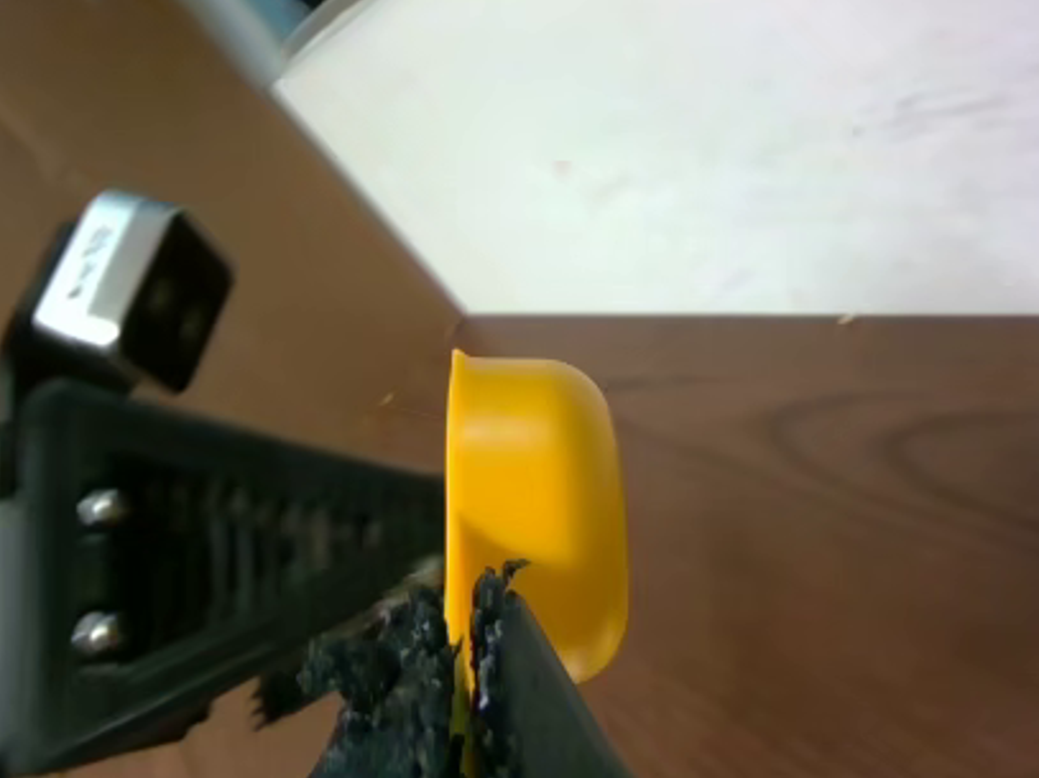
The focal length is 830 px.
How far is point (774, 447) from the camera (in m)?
0.523
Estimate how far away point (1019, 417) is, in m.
0.426
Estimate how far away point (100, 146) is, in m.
0.812
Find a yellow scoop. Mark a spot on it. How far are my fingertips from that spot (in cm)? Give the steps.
Where the fingertips would meet: pixel (434, 674), depth ~ 9.5 cm
Yellow scoop: pixel (532, 460), depth ~ 11.4 cm
Ahead = object depth - fingertip depth = 11.4 - 9.5 = 1.9 cm
Right of the fingertips ~ 1.3 cm
Down from the fingertips ~ -2.2 cm
Distance = sqrt(ahead**2 + right**2 + down**2) = sqrt(1.9**2 + 1.3**2 + (-2.2)**2) = 3.2 cm
